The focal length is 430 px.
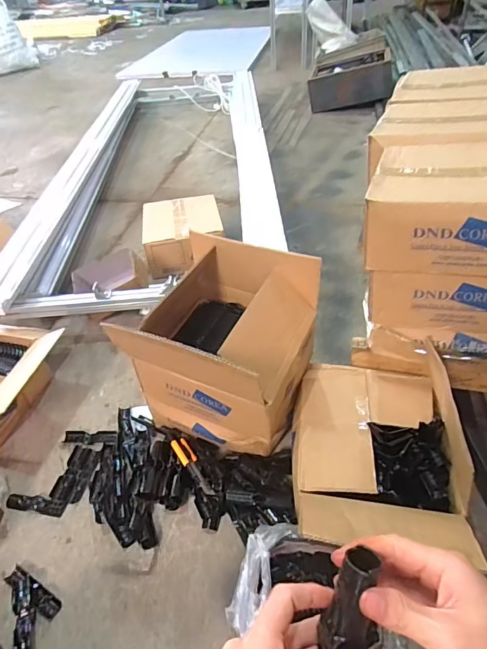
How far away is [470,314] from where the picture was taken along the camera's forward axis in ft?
2.609

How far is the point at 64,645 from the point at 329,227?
153.1cm

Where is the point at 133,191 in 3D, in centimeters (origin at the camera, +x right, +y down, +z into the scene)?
(-52.3, -63.0, 206.4)

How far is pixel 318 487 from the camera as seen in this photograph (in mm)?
763

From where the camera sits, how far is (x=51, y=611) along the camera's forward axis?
76.6 centimetres

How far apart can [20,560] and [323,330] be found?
92.6cm

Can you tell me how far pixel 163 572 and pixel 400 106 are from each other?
3.911ft

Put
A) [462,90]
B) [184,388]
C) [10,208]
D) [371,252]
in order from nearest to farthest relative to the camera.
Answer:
[371,252], [184,388], [462,90], [10,208]

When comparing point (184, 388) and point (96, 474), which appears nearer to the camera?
point (184, 388)

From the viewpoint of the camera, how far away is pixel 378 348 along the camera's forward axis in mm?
959

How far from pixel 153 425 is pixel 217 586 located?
389 mm

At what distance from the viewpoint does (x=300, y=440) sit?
86.0 cm

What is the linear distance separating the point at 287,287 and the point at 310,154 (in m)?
1.559

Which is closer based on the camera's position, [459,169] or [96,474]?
[459,169]

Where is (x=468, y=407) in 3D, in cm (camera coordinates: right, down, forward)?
(49.4, 18.3, 95.6)

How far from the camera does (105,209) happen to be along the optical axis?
1898 millimetres

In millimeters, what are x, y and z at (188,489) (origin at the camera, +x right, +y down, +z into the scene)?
(-113, 342, 901)

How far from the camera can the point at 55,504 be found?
36.18 inches

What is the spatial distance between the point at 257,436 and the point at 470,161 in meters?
0.653

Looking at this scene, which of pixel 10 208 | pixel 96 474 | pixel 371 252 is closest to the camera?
pixel 371 252

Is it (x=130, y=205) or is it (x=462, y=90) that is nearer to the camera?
(x=462, y=90)

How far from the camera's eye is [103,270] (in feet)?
4.545

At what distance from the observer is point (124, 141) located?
96.80 inches
